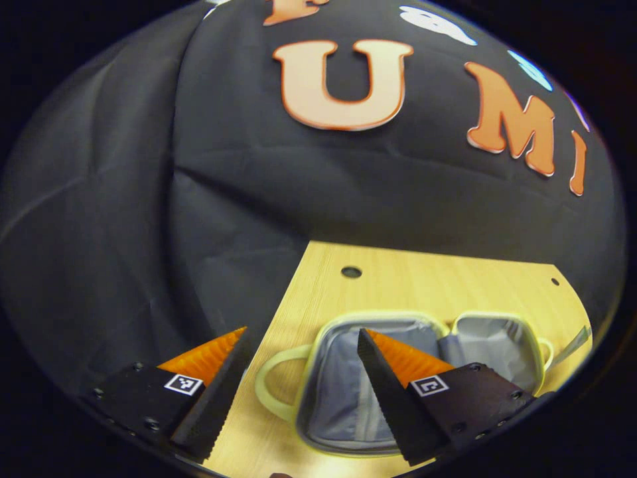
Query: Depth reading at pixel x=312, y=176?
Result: About 535mm from the camera.
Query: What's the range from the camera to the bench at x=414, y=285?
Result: That's 526mm.
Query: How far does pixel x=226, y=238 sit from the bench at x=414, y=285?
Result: Close to 581mm.
